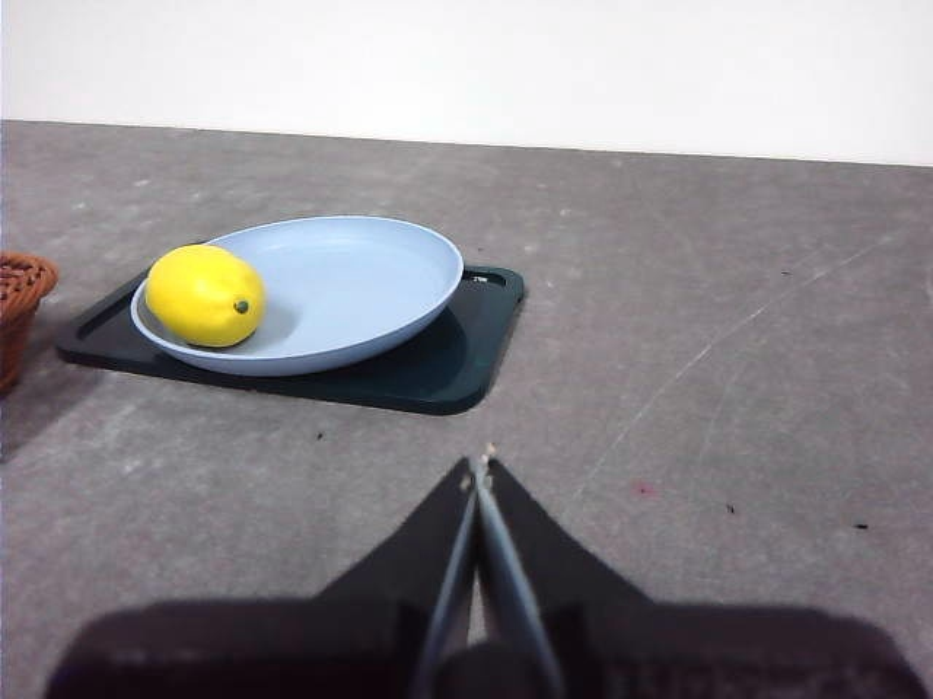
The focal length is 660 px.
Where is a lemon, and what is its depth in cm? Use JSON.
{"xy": [206, 294], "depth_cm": 35.3}
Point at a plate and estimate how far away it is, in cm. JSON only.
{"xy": [357, 284], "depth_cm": 45.0}
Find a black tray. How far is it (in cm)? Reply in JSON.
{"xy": [435, 374], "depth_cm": 36.6}
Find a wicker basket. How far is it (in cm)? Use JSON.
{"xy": [26, 275], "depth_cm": 34.5}
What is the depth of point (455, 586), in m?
0.095
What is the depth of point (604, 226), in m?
0.559
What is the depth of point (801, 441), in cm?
32.3
